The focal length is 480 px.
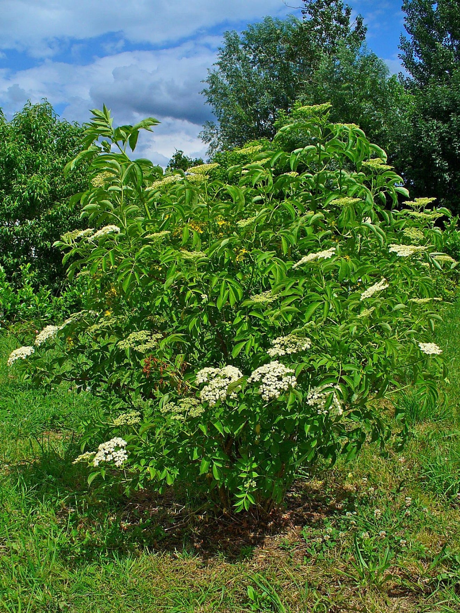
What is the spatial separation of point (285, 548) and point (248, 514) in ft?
0.86

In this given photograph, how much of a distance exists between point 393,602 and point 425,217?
1.80 m

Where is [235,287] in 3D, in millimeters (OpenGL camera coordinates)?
(23, 76, -1889)

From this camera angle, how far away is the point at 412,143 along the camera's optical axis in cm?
1473

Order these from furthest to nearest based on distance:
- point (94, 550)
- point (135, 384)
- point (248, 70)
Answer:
point (248, 70) > point (135, 384) > point (94, 550)

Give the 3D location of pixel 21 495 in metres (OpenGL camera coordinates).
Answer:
(-1.23, -1.12, -2.82)

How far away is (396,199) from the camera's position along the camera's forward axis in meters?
2.31

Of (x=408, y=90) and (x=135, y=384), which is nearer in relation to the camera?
(x=135, y=384)

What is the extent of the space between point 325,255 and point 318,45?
26.5 meters

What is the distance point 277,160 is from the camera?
2291 mm

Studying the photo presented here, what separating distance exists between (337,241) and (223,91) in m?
26.5

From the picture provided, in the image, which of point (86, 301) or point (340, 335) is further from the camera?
point (86, 301)

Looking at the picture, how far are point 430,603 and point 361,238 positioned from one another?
162 centimetres

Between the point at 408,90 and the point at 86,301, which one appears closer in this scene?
the point at 86,301

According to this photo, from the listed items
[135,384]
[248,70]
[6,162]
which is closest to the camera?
[135,384]

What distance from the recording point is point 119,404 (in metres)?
3.99

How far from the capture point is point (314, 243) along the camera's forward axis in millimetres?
2090

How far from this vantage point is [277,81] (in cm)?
2570

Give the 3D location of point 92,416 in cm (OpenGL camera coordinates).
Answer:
(-106, -85, -369)

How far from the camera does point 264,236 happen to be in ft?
7.04

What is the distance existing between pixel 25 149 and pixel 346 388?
7515mm

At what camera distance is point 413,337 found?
204 cm

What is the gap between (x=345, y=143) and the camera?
7.29 ft
